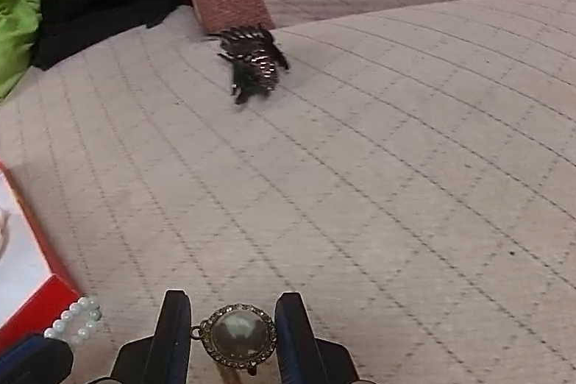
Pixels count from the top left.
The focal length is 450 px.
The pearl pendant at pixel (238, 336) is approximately 2.0 centimetres in width.
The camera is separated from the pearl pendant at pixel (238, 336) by 12.1 centimetres.
